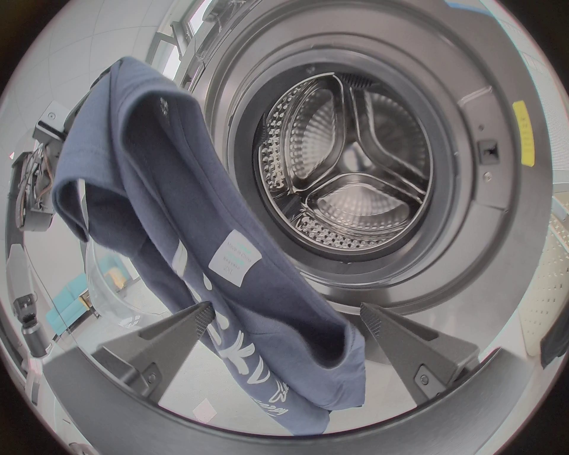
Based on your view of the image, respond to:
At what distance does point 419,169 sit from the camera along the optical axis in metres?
0.297

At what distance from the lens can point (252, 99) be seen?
0.163m

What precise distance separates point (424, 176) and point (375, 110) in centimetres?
20.7

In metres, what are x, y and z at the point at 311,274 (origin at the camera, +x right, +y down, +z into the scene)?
(0.045, 0.085, 0.264)

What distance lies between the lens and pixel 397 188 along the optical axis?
1.140 ft

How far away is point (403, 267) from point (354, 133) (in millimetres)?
343

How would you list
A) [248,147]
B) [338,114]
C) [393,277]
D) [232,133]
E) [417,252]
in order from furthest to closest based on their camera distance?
[338,114] → [248,147] → [232,133] → [393,277] → [417,252]

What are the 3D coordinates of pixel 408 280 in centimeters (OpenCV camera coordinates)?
(15.5, 6.8, 15.6)

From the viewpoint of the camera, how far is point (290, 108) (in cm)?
40.4

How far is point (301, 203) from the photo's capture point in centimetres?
55.3

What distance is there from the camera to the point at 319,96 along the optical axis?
0.354 m

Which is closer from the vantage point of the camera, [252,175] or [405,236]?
[405,236]

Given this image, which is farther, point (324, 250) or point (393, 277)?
point (324, 250)

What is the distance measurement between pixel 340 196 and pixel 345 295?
1.057 feet

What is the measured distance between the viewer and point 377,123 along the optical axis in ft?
0.987

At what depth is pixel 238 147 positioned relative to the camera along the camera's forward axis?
0.761ft

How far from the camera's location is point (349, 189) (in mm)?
437

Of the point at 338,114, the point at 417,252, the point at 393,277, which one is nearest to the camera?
the point at 417,252

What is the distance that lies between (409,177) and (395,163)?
5.5cm

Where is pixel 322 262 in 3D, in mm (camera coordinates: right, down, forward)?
(69, 65, 277)

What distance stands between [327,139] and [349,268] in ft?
1.172

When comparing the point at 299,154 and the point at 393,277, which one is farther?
the point at 299,154

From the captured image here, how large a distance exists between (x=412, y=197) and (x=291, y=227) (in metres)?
0.336
